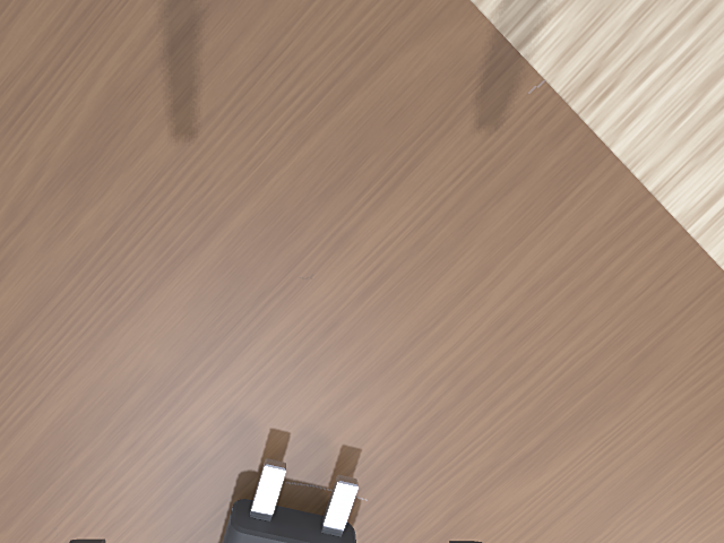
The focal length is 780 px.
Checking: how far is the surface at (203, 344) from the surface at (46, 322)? They're about 4.4 cm apart.
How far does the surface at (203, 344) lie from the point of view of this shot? Depth: 22.3 cm.
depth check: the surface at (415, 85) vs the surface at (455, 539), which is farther the surface at (455, 539)
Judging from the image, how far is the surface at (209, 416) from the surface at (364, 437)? It comes to 4.7 cm.
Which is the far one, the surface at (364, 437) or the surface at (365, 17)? The surface at (364, 437) is the more distant one.
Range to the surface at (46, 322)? 21.7 cm from the camera.
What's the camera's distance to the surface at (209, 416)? About 23.0 cm.
